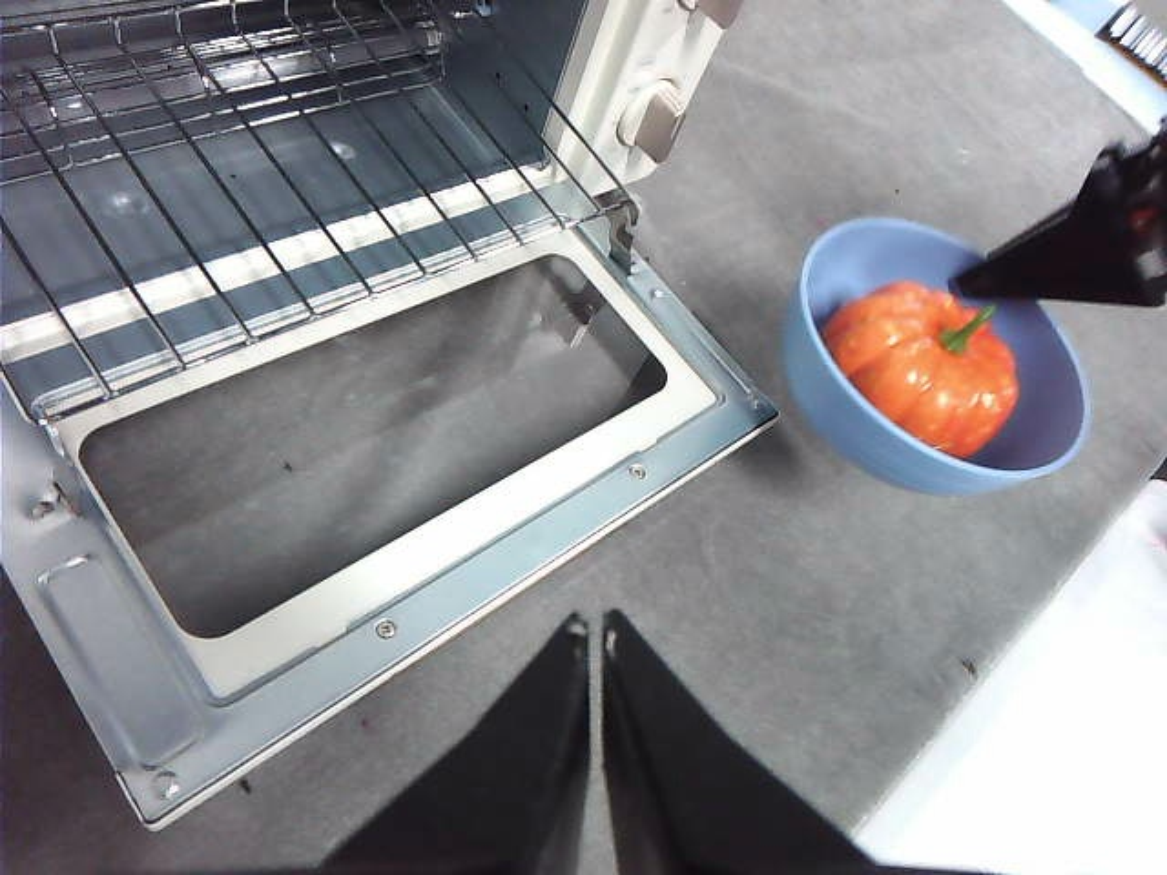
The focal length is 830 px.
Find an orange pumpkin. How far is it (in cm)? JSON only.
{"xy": [921, 365], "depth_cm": 35.8}
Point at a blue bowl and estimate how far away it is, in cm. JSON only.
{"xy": [1049, 429], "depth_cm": 36.4}
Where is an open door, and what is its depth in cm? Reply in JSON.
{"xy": [458, 529], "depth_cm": 30.9}
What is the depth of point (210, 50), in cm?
41.0
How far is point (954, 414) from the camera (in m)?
0.356
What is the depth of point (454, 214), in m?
0.397
